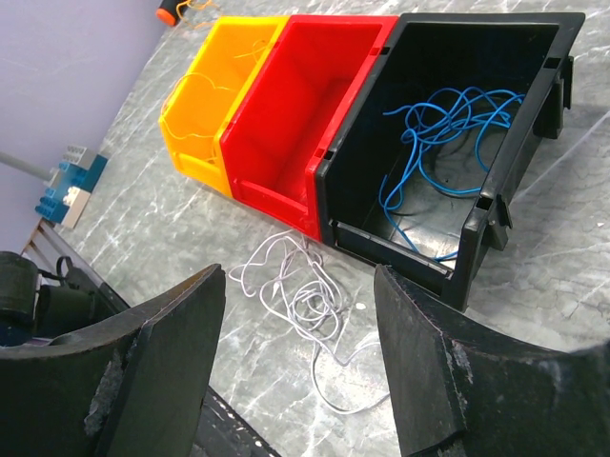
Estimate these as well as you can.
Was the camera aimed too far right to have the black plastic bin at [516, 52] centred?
No.

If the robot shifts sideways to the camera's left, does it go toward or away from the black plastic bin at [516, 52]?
Away from.

